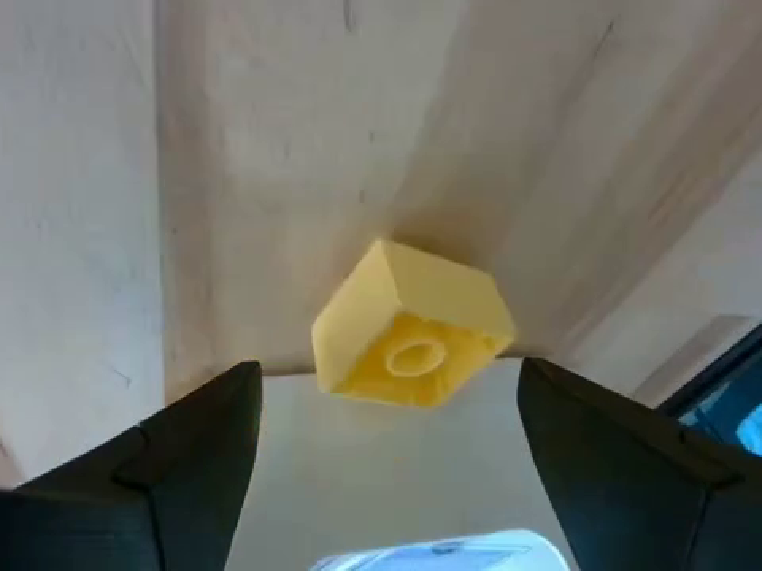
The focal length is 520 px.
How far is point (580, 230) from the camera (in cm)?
12.3
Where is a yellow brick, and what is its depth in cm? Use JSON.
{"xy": [411, 327], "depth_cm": 10.2}
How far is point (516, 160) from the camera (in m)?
0.105
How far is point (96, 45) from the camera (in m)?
0.077
